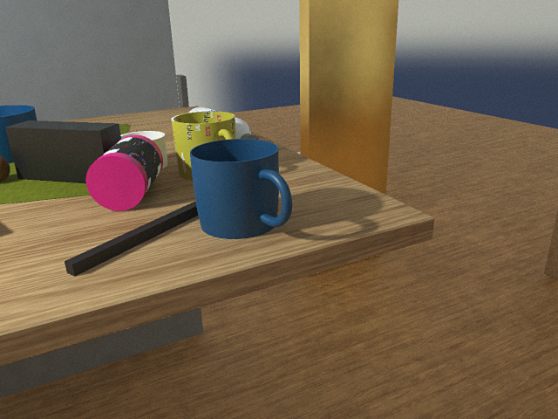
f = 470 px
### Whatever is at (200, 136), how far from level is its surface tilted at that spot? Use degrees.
roughly 89 degrees

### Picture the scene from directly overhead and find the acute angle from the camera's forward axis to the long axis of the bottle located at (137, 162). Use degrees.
roughly 1 degree

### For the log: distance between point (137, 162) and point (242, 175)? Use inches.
roughly 6.4 inches

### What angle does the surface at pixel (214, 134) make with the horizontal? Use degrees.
roughly 89 degrees

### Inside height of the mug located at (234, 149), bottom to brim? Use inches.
roughly 3.2 inches

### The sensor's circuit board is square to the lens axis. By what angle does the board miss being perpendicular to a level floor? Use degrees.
roughly 22 degrees

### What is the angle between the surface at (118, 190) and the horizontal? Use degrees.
roughly 90 degrees

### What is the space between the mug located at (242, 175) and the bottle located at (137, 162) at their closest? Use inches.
roughly 2.9 inches

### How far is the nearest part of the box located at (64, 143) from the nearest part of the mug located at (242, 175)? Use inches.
roughly 7.3 inches

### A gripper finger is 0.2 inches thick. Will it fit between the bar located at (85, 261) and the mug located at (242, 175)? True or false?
true

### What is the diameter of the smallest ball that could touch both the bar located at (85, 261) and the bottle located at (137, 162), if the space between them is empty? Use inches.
roughly 2.0 inches

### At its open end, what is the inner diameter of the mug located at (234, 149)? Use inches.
roughly 3.5 inches

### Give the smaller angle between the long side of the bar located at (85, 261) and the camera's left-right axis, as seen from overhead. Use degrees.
roughly 56 degrees

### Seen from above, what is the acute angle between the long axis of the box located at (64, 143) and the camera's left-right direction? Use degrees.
roughly 15 degrees

